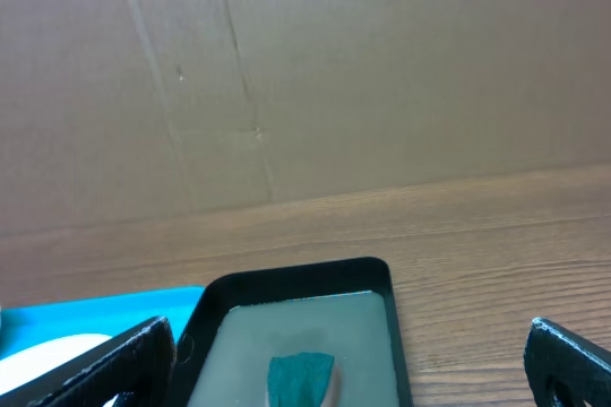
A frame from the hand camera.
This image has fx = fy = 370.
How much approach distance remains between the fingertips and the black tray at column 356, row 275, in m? 0.24 metres
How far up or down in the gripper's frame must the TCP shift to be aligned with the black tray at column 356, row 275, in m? down: 0.15 metres
